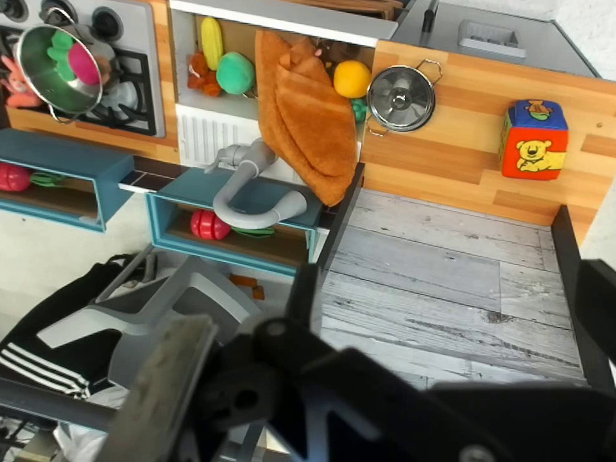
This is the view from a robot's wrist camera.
At what distance from the camera does the toy located at [534, 130] appear? [millimeters] A rough figure will do.
662

I'd like to know the width of the steel pot located at [400, 94]. [millimeters] A rough figure will do.
101

Measure the width of the toy located at [534, 130] from the image. [millimeters] A rough figure will do.
90

Between the steel pot located at [400, 94] and the toy located at [534, 130], how far is it? [millimeters] A rough figure will do.
199

